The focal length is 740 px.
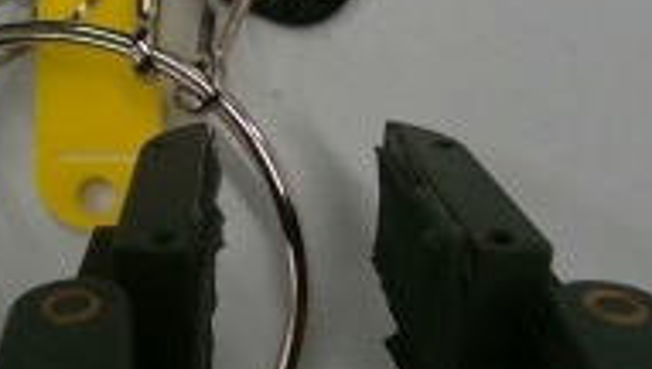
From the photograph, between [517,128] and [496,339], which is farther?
[517,128]

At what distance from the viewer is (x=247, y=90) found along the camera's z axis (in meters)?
0.13

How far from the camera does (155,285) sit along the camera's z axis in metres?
0.07

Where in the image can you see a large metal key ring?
[25, 42]

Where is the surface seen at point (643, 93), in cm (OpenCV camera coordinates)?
(5.2, -1.5, 13.0)

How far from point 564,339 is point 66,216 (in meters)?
0.09

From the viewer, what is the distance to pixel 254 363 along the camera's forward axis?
125 millimetres

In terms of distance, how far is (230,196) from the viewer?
12.8 cm

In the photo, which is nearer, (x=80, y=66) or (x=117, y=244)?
(x=117, y=244)

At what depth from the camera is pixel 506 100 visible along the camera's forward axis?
13.0 centimetres

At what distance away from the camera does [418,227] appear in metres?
0.09

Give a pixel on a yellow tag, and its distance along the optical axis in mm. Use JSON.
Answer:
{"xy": [83, 121], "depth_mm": 124}

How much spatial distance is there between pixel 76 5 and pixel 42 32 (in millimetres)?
14

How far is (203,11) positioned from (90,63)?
22 millimetres

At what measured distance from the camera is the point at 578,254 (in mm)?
127

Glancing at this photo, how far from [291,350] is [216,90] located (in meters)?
0.04

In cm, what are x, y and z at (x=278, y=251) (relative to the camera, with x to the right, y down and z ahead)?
(-0.8, 1.1, 12.7)

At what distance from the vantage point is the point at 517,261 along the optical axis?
2.91 inches
